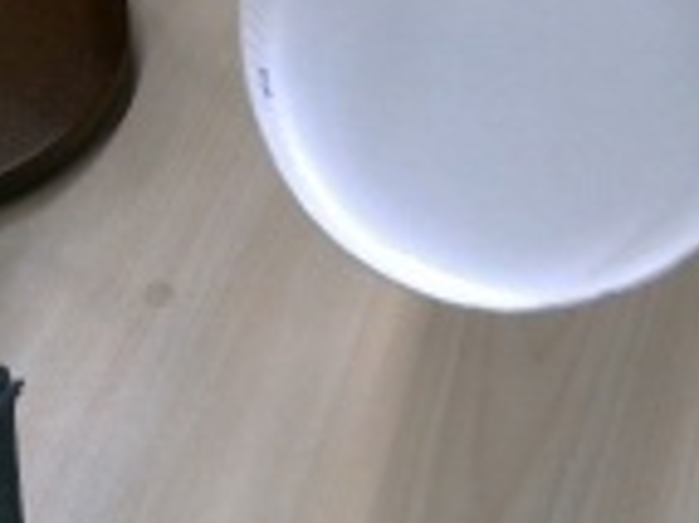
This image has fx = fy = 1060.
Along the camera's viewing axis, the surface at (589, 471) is 215 millimeters out.
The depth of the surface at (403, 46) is 106 millimeters.
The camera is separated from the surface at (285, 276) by 230 millimeters.
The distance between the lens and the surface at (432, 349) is 226 millimeters.
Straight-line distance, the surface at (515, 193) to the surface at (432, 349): 123 millimeters.
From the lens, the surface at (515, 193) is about 105 millimeters away.
